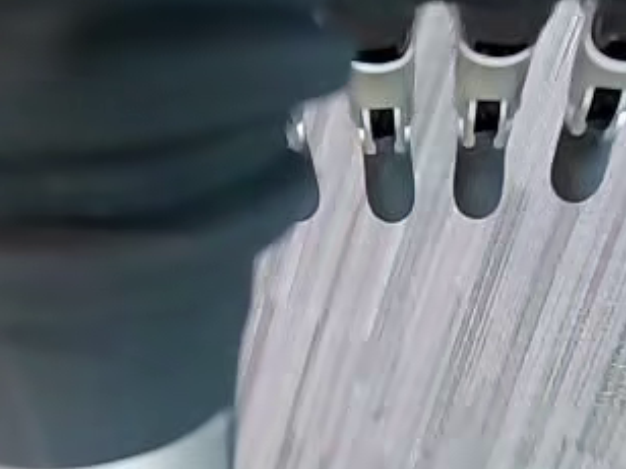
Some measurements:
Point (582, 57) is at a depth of 146 mm.
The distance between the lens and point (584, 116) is 159 mm.
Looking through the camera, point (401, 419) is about 791 mm away.
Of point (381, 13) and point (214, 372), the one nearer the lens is point (214, 372).
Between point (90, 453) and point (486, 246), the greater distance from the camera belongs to point (486, 246).
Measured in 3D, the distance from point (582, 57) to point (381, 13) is 78 mm.
